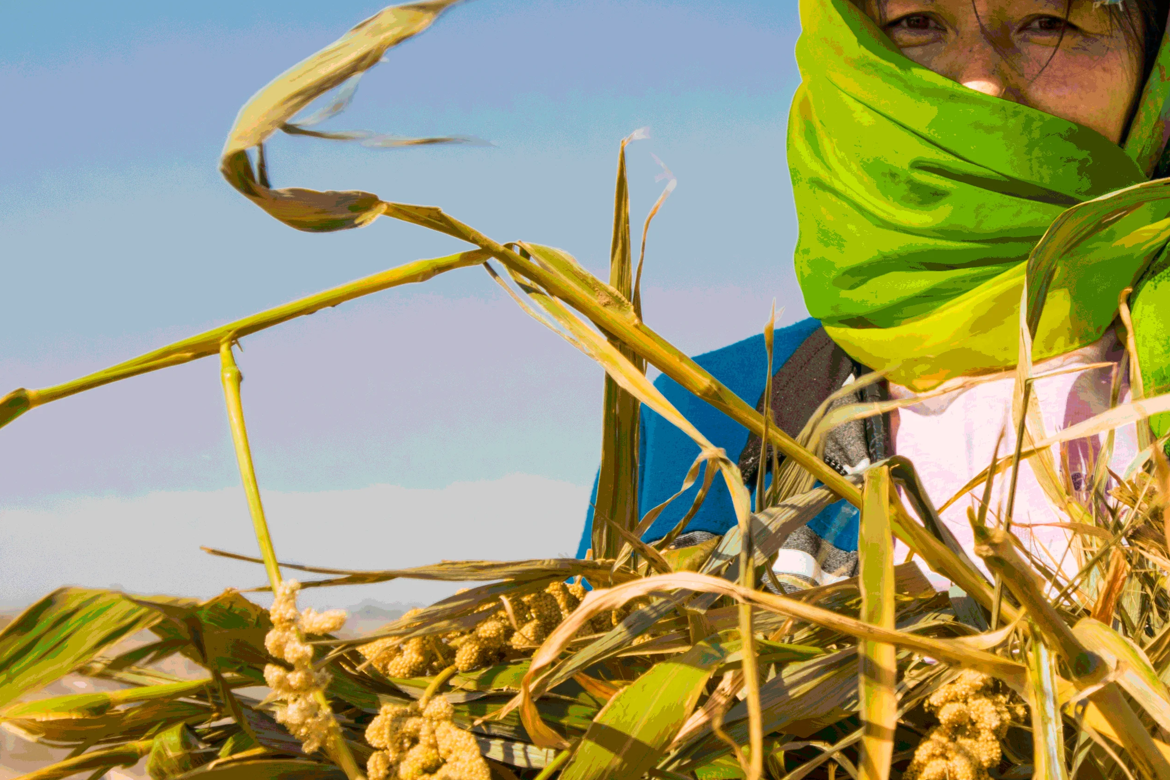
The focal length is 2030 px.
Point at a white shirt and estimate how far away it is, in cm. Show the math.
Position in the image: (989, 439)
Opposite edges: (915, 467), (1139, 425)
Size in the image = √((1139 − 915)² + (467 − 425)²) = 228 px
Actual size ≈ 13.5 cm
Distance from the camera = focal length × actual size / size in the image = 2030 × 13.5 / 228 = 120.2 cm
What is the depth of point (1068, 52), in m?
1.27
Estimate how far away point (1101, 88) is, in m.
1.28
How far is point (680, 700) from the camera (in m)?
0.73
